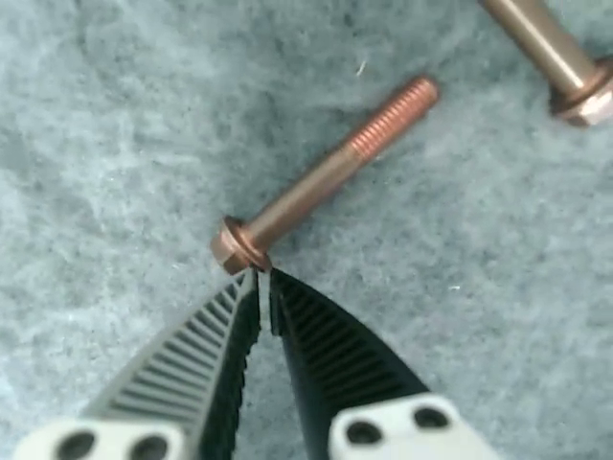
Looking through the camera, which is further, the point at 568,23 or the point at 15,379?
the point at 15,379

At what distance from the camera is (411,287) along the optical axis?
0.437 ft

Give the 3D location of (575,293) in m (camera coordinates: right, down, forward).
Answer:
(0.083, 0.019, 0.133)

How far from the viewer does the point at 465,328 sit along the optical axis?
0.454 ft

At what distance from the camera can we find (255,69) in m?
0.113

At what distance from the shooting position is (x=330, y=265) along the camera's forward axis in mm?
132

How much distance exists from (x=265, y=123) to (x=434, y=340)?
0.087 metres

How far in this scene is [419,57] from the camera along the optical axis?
112 mm

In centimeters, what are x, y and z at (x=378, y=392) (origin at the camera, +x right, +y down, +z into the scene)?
(1.4, 3.0, 8.3)

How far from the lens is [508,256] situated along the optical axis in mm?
129

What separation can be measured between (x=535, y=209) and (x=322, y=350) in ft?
0.245

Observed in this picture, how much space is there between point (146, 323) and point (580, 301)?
0.137 m

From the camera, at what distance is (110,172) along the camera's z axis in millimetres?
121

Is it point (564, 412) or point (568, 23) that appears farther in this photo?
point (564, 412)

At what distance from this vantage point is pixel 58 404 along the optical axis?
14.9 cm

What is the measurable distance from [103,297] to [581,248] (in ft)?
0.475

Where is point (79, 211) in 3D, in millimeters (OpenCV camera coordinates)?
(-65, -6, 126)

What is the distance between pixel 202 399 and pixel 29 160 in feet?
0.281

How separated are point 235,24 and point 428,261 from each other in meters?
0.084

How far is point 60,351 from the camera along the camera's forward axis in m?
0.143
